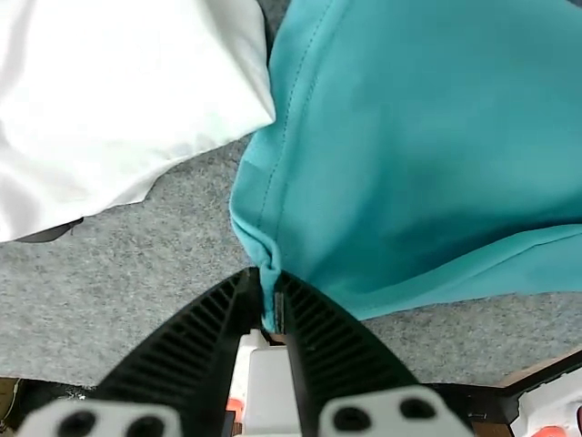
Estimate the real-world distance between the white shirt at (109,100) and the surface at (462,118).
1) 17.7 cm
2) 12.4 cm
=> 2
10 cm: is the surface at (54,222) farther than that from the camera?
1) Yes
2) No
=> 1
which is nearer, the surface at (487,230) or the surface at (80,118)
1) the surface at (487,230)
2) the surface at (80,118)
=> 2
What depth does the camera see the white shirt at (109,100) at?
1) 13.2 cm
2) 20.9 cm
=> 1
depth check: the surface at (482,153) vs the surface at (138,400), which is farther
1) the surface at (482,153)
2) the surface at (138,400)
=> 1
I need to know: is the surface at (151,322) over 40 cm from the camera?
1) No
2) Yes
=> 1
Quick sanity check: the surface at (462,118) more than 40 cm out from the camera?
1) Yes
2) No
=> 2
dist the surface at (151,322) to the surface at (80,118)?
1) 55.7 cm
2) 35.6 cm
3) 14.5 cm
4) 22.7 cm
=> 3
